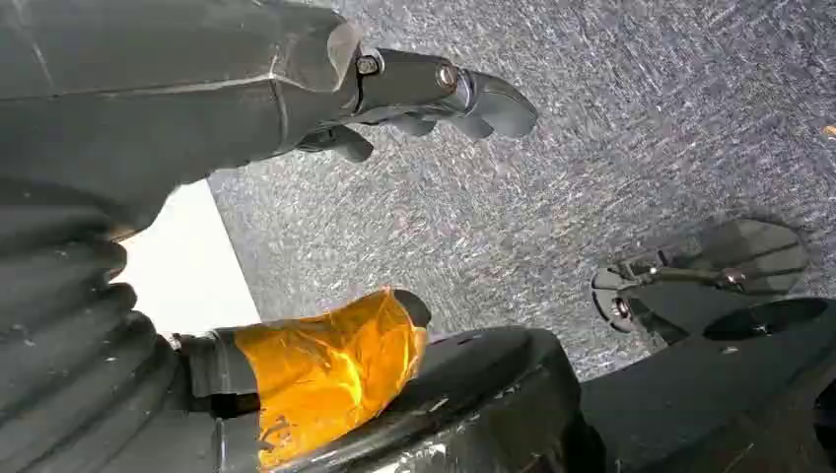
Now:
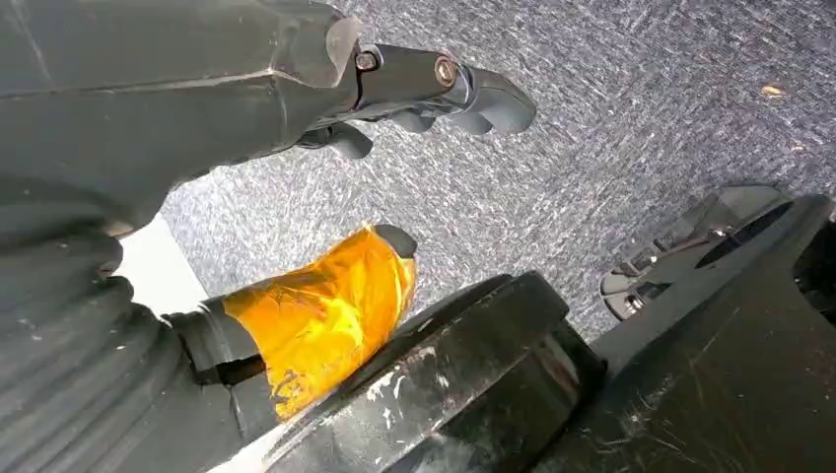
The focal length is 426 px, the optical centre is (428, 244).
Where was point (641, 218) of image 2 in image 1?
[653, 224]
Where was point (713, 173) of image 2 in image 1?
[740, 200]
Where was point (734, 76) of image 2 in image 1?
[801, 105]
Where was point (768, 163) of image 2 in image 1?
[800, 205]
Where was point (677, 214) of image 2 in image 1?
[691, 231]
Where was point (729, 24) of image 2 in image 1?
[817, 45]
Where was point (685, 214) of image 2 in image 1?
[698, 233]
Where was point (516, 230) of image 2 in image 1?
[526, 201]
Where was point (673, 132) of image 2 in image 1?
[716, 147]
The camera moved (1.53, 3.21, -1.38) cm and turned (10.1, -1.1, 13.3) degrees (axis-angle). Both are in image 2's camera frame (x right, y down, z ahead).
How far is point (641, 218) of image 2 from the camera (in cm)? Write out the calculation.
In image 1: (653, 224)
Lens distortion: small
Corrected for the turn = (653, 224) rotated by (-10.1, 1.1, -13.3) degrees = (661, 246)
Shift in y = 246 − 218 = 28 px
Pixels from centre = 246 − 244 = 2 px
Depth = (focal length × move down − pixels from centre × move ahead) / shift = (426 × 3.21 − 2 × (-1.38)) / 28 = (1367.46 − (-2.76)) / 28 = 1370.22 / 28 = 48.9 cm
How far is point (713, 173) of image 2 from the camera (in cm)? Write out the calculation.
In image 1: (740, 200)
Lens distortion: small
Corrected for the turn = (740, 200) rotated by (-10.1, 1.1, -13.3) degrees = (737, 203)
Shift in y = 203 − 173 = 30 px
Pixels from centre = 203 − 244 = -41 px
Depth = (focal length × move down − pixels from centre × move ahead) / shift = (426 × 3.21 − (-41) × (-1.38)) / 30 = (1367.46 − 56.58) / 30 = 1310.88 / 30 = 43.7 cm
